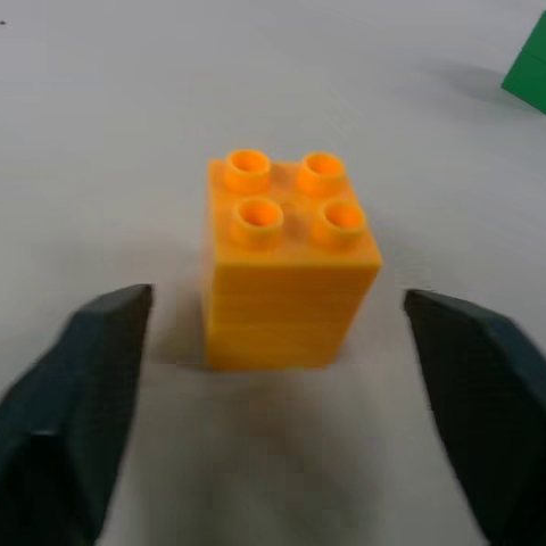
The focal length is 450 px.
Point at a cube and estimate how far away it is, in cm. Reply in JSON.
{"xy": [286, 267], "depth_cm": 9.2}
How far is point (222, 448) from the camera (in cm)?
10.4
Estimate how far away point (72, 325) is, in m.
0.075
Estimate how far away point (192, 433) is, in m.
0.105
